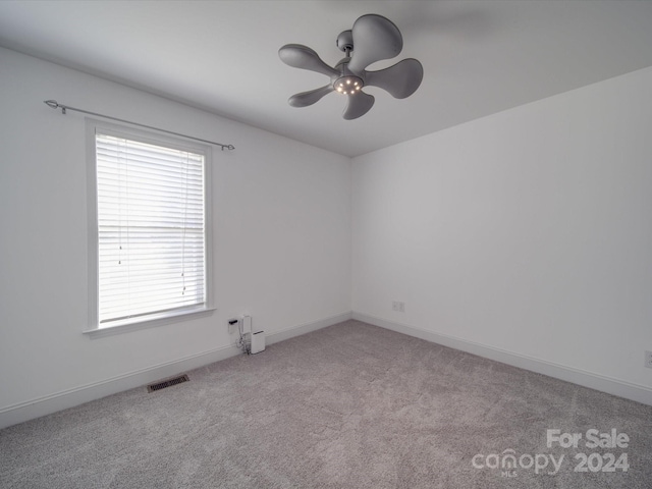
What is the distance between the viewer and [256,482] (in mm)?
1407

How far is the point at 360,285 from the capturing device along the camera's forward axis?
419 centimetres

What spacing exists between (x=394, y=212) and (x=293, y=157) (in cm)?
158

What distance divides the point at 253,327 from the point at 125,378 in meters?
1.22

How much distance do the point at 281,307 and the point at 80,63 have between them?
9.45 ft

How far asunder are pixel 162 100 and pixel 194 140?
40 cm

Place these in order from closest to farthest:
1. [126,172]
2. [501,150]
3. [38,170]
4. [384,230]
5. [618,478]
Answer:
[618,478]
[38,170]
[126,172]
[501,150]
[384,230]

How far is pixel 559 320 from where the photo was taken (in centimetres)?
241

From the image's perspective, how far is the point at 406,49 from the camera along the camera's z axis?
1813 millimetres

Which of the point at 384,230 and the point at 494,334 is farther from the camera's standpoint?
the point at 384,230

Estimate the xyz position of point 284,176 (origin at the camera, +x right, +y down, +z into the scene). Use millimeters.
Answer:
(-532, -873, 3383)

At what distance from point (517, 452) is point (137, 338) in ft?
9.69

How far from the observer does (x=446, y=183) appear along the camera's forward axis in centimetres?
316

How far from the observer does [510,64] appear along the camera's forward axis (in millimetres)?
1956

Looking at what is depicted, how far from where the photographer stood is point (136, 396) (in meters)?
2.18

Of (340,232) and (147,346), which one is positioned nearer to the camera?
(147,346)

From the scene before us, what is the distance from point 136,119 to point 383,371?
10.6 feet

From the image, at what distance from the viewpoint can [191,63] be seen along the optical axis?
195cm

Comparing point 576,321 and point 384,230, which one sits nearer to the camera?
point 576,321

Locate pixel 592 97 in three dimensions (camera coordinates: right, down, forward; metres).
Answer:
(2.25, -1.24, 2.22)

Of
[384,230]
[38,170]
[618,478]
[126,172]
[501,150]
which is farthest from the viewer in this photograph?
[384,230]

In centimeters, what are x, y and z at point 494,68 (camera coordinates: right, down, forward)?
(129, -134, 200)

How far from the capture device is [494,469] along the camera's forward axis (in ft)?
4.84
